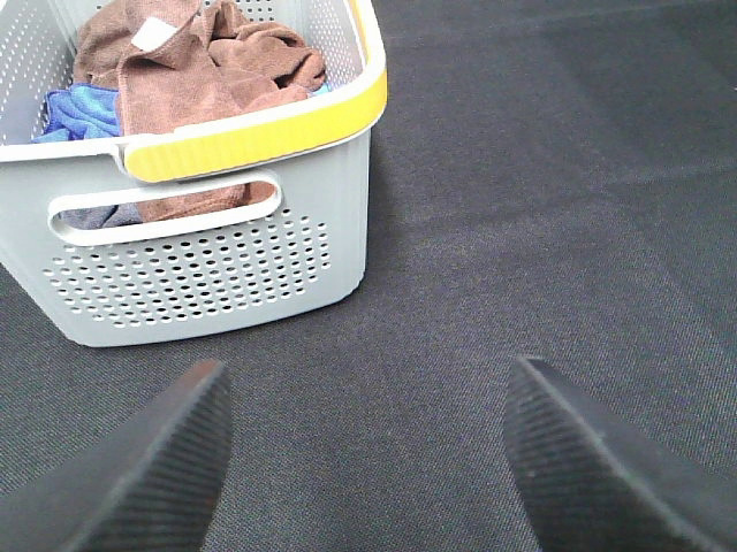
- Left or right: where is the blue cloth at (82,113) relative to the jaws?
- left
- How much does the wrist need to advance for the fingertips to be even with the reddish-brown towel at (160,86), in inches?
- 14.3 inches
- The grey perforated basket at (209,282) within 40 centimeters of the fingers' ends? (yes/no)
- yes
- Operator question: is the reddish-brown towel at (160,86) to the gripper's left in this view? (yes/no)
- yes
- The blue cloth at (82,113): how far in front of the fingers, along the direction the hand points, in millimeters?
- 376 millimeters
